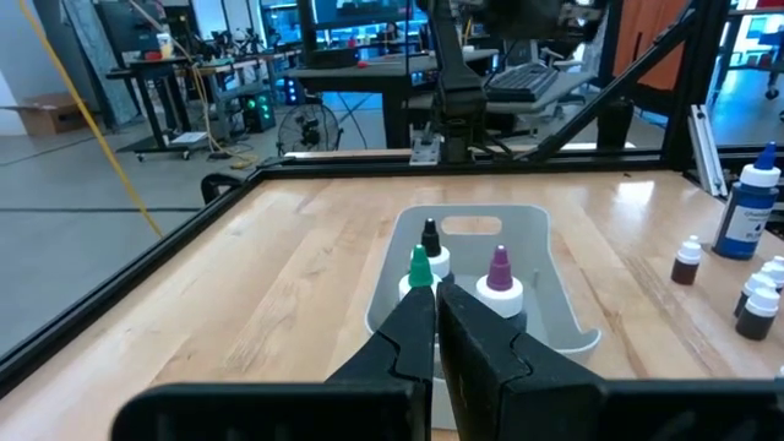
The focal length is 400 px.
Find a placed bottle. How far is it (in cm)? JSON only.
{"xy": [499, 288], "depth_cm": 23.9}
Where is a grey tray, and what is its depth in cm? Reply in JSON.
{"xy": [523, 234], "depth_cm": 38.2}
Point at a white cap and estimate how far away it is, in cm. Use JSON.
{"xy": [690, 251], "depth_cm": 37.8}
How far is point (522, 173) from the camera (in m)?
0.695
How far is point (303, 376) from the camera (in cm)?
31.6
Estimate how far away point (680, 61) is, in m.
0.617
